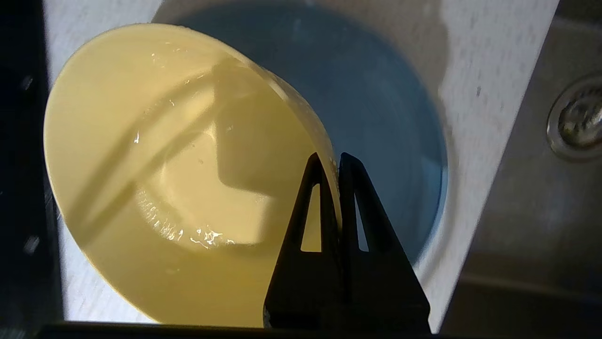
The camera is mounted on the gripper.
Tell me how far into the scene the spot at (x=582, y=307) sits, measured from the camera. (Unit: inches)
I'd estimate 18.3 inches.

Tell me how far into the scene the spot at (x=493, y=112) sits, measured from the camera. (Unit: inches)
I'd estimate 7.5 inches.

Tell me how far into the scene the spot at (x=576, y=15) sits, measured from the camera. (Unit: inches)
I'd estimate 15.9 inches.

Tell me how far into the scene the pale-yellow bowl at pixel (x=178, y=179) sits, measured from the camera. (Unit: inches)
I'd estimate 6.8 inches.

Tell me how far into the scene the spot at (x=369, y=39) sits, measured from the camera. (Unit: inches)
I'd estimate 6.6 inches.

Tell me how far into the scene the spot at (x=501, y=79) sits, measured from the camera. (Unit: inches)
I'd estimate 7.3 inches.

